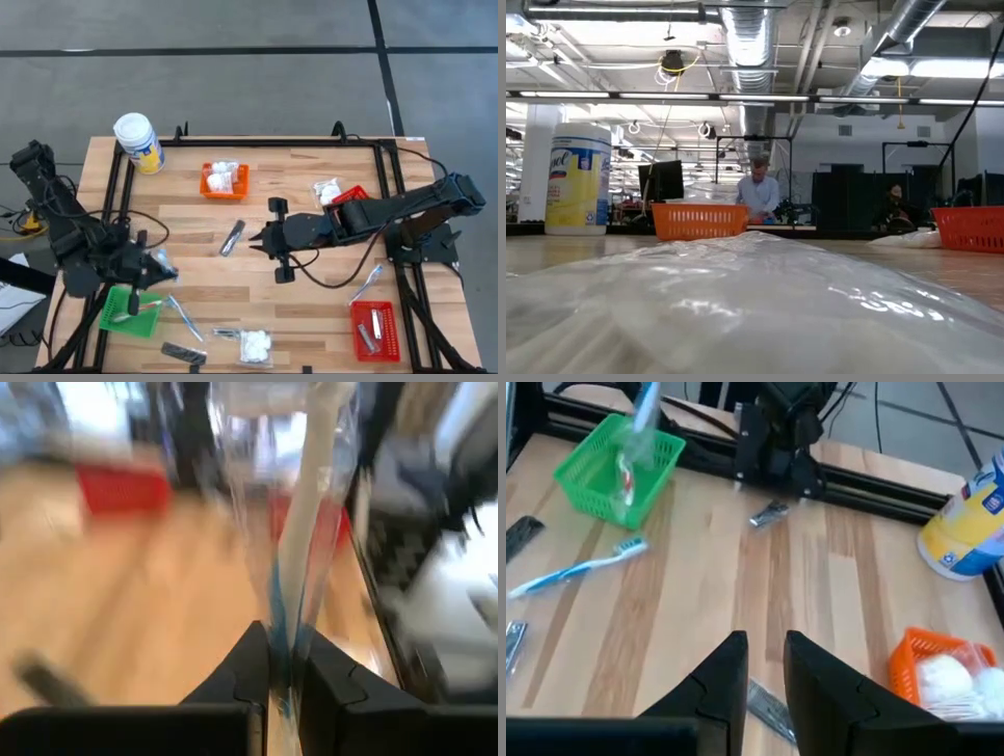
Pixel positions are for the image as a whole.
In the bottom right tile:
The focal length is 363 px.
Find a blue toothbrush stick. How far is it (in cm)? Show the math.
Position in the image: (577, 571)
Opposite edges: (511, 598), (645, 541)
Apparent size = sqrt((645 - 511)^2 + (598 - 541)^2) = 146 px
True size: about 15.9 cm
Distance from the camera = focal length * true size / apparent size = 363 * 15.9 / 146 = 39.5 cm
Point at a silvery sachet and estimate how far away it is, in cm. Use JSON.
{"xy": [767, 708], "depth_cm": 38.1}
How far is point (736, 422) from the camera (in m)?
0.646
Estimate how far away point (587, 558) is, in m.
0.430
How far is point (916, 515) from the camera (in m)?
0.603
